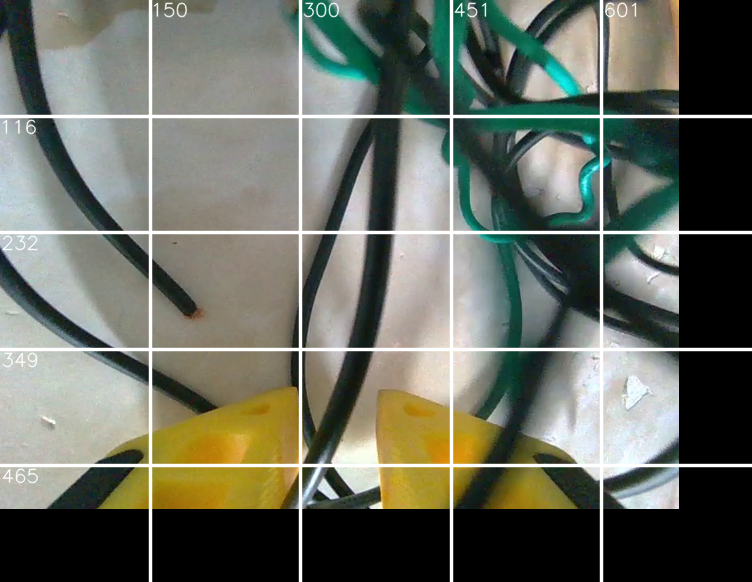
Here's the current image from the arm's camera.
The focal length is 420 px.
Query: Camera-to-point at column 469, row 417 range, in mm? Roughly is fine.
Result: 76
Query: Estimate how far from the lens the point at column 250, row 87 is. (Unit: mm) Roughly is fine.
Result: 91
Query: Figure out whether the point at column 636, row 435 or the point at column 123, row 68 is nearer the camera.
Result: point at column 123, row 68
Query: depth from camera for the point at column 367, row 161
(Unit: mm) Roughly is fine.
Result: 105
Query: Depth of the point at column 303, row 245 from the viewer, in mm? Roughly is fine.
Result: 97
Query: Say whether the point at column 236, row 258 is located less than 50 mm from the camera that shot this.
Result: no
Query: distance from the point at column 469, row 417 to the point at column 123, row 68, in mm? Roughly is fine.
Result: 93
